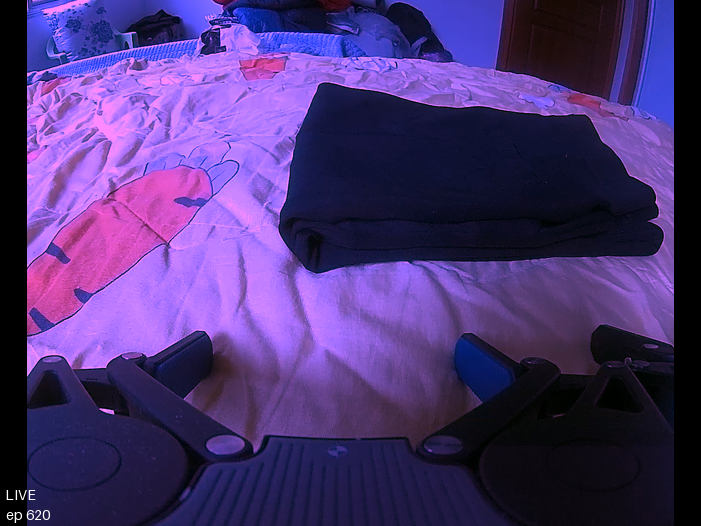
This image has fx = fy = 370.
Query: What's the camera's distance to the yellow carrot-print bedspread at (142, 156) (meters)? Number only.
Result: 0.271
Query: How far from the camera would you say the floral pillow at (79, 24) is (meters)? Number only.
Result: 1.350
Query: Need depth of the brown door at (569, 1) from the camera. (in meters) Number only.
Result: 1.673
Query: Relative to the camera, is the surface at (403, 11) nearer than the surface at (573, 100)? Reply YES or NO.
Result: NO.
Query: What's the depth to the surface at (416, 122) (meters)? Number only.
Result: 0.282
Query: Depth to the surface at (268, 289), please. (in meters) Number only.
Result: 0.165
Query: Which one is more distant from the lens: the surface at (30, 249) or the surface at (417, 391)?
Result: surface at (30, 249)
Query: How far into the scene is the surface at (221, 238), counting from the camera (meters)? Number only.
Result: 0.192
